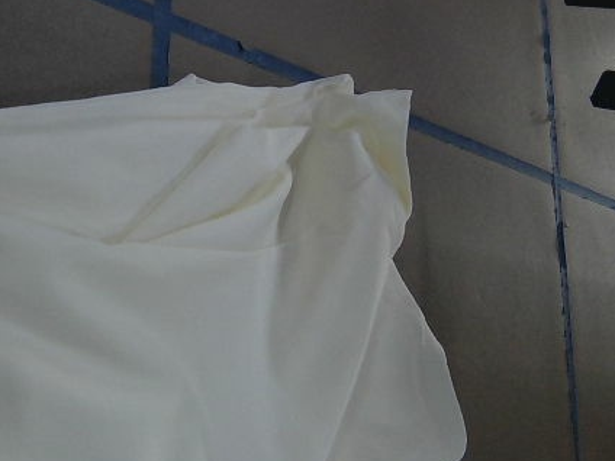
From the camera, how far is point (x=247, y=197)? No need to be exact.
Approximately 13 in.

From the camera, how far is point (x=502, y=57)? No need to be exact.
Approximately 22 in.

From the camera, how far is point (x=553, y=344)? No need to be exact.
Approximately 22 in.

From the camera, how far is point (x=353, y=290)? No need to be exact.
Approximately 14 in.

From the camera, how far is point (x=58, y=163)? No need to be exact.
Approximately 10 in.

From the camera, how far is point (x=499, y=303)? No need to be exact.
Approximately 20 in.

Tell me the distance between the camera and point (x=10, y=52). No need to be exact.
Approximately 11 in.

